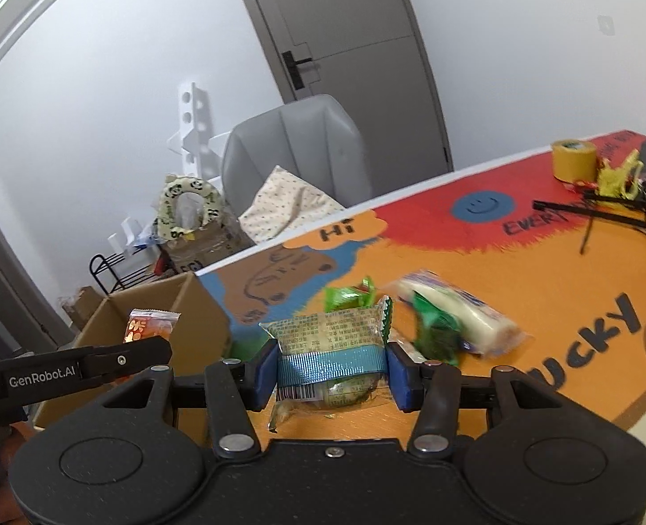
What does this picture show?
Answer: A black gripper holds a snack packet in front of a table with a colourful cover, with more packets on it, a cardboard box to the left and a grey chair behind.
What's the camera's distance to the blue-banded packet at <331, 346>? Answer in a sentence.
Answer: The blue-banded packet at <331, 346> sits 12.9 cm from the camera.
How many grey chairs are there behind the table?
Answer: One
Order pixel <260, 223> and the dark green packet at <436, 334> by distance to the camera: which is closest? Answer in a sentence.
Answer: Between the dark green packet at <436, 334> and pixel <260, 223>, the nearer to the camera turns out to be the dark green packet at <436, 334>.
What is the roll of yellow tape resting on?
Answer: The table
